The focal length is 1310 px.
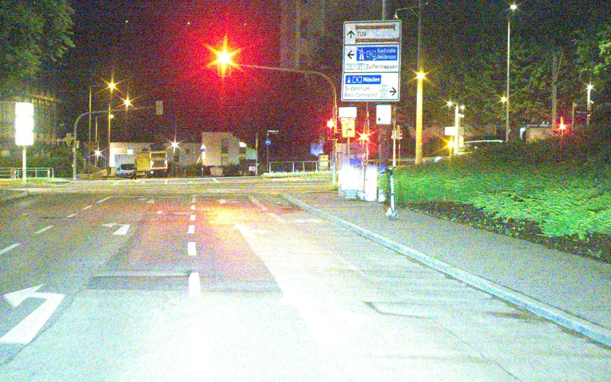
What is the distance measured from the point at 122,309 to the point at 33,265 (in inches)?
214

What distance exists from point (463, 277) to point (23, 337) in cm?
833

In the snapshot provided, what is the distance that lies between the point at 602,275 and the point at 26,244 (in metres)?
9.68

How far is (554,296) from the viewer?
14.7 m

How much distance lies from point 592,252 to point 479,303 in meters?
6.34

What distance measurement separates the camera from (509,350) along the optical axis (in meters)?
11.0

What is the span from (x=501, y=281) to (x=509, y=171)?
15.2m

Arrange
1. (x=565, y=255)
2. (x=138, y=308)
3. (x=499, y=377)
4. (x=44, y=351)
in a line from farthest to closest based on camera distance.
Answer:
(x=565, y=255)
(x=138, y=308)
(x=44, y=351)
(x=499, y=377)

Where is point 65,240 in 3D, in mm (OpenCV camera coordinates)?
(-4131, 845, 22568)

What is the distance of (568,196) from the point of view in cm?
2400

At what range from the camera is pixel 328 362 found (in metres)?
9.77

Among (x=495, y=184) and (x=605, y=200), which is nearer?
(x=605, y=200)

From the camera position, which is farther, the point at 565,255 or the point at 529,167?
the point at 529,167

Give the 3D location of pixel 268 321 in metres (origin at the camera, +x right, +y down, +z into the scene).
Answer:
(-0.34, 1.19, 12.09)

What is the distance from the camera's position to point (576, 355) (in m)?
10.7

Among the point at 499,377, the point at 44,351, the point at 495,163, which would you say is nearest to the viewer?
the point at 499,377

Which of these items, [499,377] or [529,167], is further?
[529,167]

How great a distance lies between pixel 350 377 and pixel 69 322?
11.8 ft

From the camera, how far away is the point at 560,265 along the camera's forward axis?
18442mm

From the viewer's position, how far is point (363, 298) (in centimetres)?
1445

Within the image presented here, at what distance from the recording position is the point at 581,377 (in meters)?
9.68

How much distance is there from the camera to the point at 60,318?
12.0 m

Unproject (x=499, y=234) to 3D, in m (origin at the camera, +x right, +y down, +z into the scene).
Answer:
(3.65, 0.81, 24.63)
